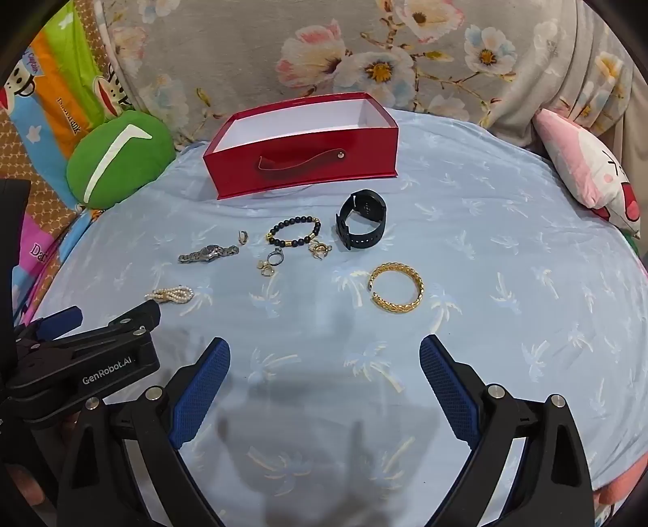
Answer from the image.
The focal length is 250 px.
Checking the spot at 351,336 against the spot at 327,159, the farther from the camera turns out to be the spot at 327,159.
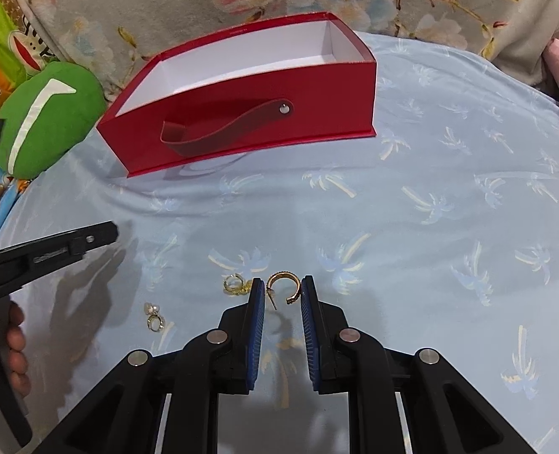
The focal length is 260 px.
Checking the spot at 467,195 against the spot at 153,211, the farther from the camera turns out to be the spot at 153,211.
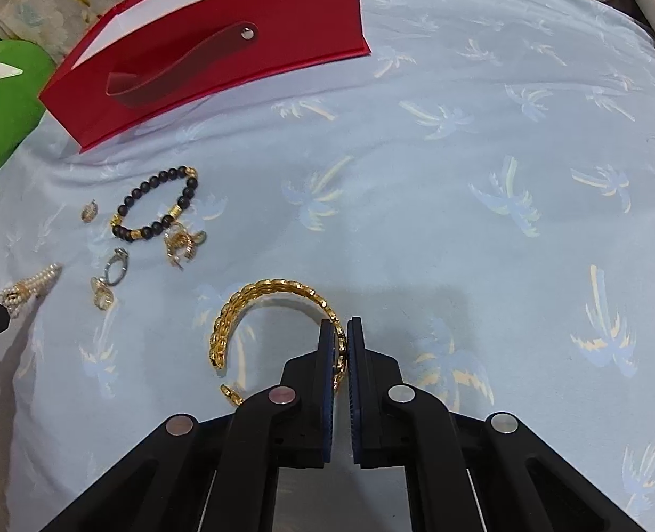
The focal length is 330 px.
Checking the spot at 390,470 against the spot at 68,329, the farther from the camera turns out to be the spot at 68,329.
